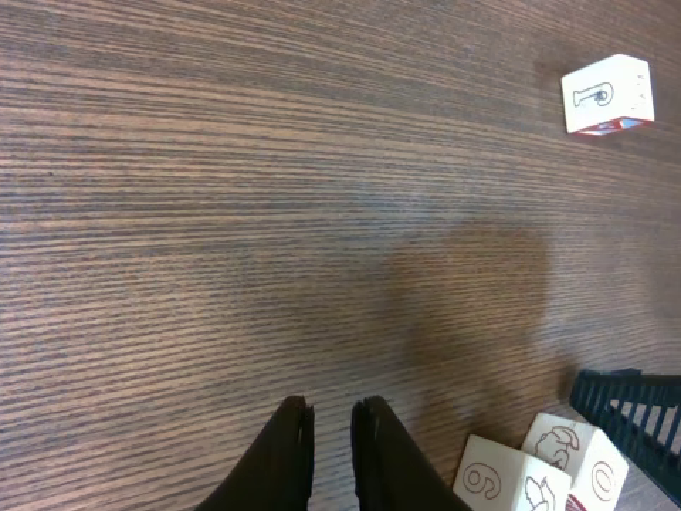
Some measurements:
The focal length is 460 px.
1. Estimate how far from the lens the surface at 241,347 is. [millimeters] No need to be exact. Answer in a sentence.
The distance between the lens and the surface at 241,347 is 144 millimetres.
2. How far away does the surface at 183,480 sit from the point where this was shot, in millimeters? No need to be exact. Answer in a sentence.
Looking through the camera, the surface at 183,480 is about 132 millimetres away.
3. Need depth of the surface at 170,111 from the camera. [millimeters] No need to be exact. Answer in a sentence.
The estimated depth of the surface at 170,111 from the camera is 138 millimetres.
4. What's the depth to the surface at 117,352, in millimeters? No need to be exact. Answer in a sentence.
Measured from the camera, the surface at 117,352 is 126 millimetres away.
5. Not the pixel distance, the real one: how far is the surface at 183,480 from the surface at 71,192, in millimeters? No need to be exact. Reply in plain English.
Straight-line distance, the surface at 183,480 to the surface at 71,192: 87 millimetres.
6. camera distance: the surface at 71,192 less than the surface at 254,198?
Yes
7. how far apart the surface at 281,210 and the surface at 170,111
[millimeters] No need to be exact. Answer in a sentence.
The real-world distance between the surface at 281,210 and the surface at 170,111 is approximately 45 millimetres.
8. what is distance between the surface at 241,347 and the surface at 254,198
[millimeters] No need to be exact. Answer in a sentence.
distance from the surface at 241,347 to the surface at 254,198 is roughly 48 millimetres
